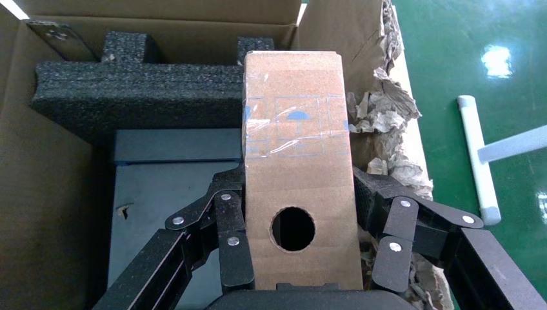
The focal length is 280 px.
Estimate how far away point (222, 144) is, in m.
0.33
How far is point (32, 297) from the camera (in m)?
0.24
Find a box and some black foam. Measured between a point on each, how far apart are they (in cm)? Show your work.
Box: at (55, 171), depth ≈ 28.0 cm
Black foam: at (122, 93), depth ≈ 26.1 cm
Offset across the image ≈ 10.7 cm
Depth offset = 28.0 - 26.1 = 1.9 cm
Straight-line distance = √(offset across the image² + depth offset²) = √(10.7² + 1.9²) = 10.9 cm
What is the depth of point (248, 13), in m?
0.29
